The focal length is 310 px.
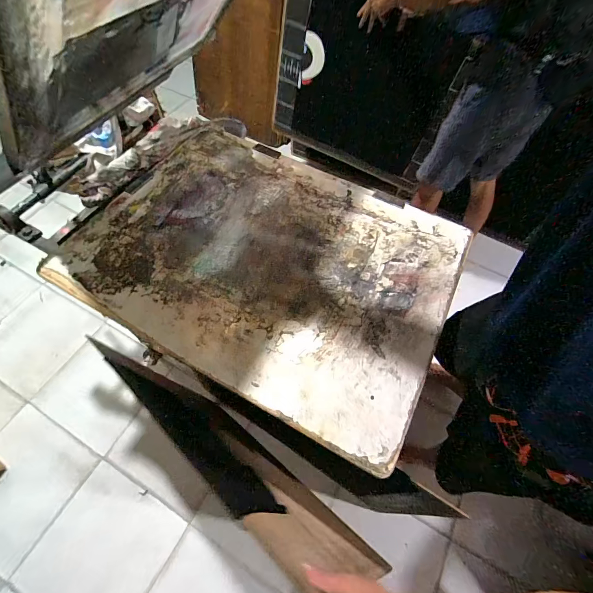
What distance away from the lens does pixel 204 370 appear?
1.864 feet

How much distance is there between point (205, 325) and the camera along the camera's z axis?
612 mm

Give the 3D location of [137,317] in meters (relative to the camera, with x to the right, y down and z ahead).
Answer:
(-0.312, 0.041, 0.611)

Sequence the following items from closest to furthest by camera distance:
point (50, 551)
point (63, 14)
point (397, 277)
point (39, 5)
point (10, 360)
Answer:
1. point (39, 5)
2. point (63, 14)
3. point (397, 277)
4. point (50, 551)
5. point (10, 360)

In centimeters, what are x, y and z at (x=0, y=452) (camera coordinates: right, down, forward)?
(-109.1, 57.4, 114.7)

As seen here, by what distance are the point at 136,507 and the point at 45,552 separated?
0.911 feet

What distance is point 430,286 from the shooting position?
2.231 ft

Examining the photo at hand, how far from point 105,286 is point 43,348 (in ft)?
3.328

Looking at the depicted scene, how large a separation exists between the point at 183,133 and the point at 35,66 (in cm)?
51.5

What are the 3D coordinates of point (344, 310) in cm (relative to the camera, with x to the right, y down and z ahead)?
(10.0, 3.0, 64.4)

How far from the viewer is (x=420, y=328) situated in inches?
24.90

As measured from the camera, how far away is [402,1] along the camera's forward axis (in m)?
1.028

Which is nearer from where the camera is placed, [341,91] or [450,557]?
[450,557]

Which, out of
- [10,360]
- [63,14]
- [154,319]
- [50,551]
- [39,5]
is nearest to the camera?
[39,5]

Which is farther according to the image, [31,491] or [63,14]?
[31,491]

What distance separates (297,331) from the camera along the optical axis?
2.016 ft

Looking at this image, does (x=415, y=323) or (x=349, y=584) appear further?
(x=415, y=323)

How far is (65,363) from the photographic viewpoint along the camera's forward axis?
4.315ft

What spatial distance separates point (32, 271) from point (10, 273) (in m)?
0.086

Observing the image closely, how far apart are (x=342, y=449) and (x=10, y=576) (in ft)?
4.056

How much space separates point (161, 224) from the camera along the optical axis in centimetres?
72.3

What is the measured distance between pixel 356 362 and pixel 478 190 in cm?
117.8

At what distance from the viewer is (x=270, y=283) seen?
667mm
